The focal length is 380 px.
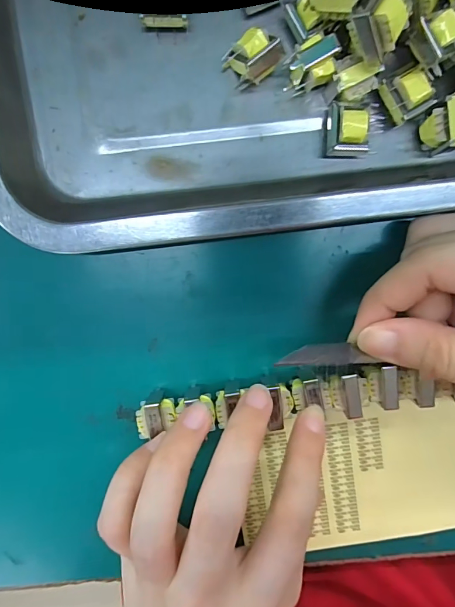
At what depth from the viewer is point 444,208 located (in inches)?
6.22

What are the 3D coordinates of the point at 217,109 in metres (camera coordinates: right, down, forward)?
(-0.005, -0.086, 0.170)

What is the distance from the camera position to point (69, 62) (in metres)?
0.167

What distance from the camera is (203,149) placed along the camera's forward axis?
0.173m

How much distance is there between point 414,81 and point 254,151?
0.228ft

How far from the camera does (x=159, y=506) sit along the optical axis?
0.413 feet

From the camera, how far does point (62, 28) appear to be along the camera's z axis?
0.539 feet

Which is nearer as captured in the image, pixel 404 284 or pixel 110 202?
pixel 404 284

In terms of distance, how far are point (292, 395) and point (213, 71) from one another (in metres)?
0.148

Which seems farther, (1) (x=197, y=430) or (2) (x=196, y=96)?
(2) (x=196, y=96)

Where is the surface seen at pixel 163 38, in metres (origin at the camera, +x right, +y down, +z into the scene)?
(-0.028, -0.115, 0.166)

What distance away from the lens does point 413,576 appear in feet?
0.935

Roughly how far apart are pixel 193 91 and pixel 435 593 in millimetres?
366

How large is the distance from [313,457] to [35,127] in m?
0.185

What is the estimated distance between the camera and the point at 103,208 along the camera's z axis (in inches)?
6.66

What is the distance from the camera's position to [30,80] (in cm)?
16.6

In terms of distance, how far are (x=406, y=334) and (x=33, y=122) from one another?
0.591 feet

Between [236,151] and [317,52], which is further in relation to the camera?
[236,151]

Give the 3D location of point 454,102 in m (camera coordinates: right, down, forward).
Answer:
(0.092, -0.081, 0.154)

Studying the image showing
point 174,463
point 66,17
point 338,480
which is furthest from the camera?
point 338,480

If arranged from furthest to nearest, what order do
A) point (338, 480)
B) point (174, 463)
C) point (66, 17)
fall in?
point (338, 480) → point (66, 17) → point (174, 463)

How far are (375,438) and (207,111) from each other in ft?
0.577

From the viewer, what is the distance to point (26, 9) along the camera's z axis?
16.1cm
